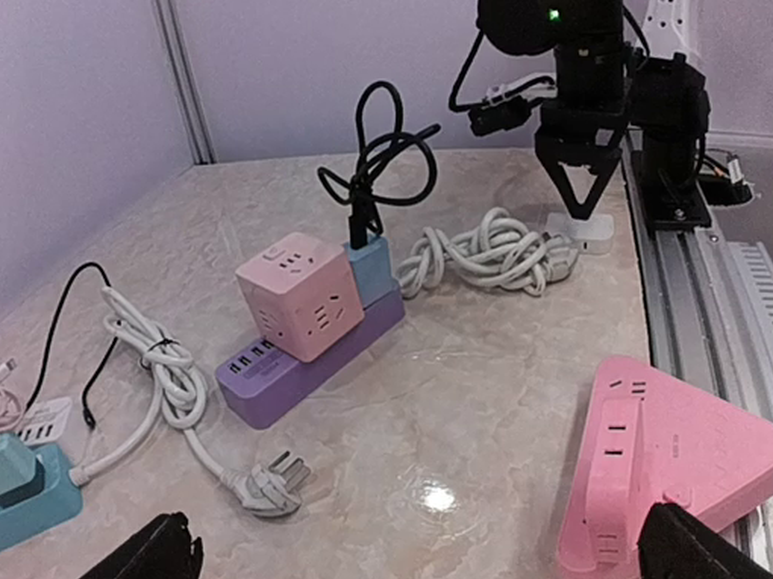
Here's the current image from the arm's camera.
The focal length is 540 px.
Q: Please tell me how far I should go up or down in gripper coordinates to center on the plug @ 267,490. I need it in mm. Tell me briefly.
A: Move 136 millimeters down.
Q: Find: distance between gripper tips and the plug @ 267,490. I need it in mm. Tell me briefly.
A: Around 205 millimeters to the plug @ 267,490.
